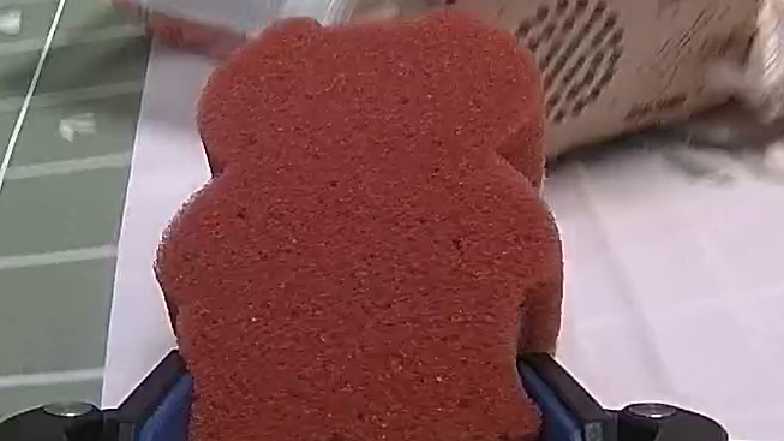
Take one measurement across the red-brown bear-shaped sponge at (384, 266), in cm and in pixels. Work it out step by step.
Actual span ≈ 6.9 cm
Endpoints: (161, 282), (560, 254)
Span in pixels = √((560 - 161)² + (282 - 254)²) = 400 px
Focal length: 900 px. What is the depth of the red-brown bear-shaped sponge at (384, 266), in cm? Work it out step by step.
Depth = focal length · actual span / span in pixels = 900 · 6.9 / 400 = 15.5 cm
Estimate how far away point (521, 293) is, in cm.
14.4
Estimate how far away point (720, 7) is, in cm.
26.7
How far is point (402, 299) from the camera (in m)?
0.14
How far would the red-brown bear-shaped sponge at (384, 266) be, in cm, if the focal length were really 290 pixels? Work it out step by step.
Depth = focal length · actual span / span in pixels = 290 · 6.9 / 400 = 5.0 cm
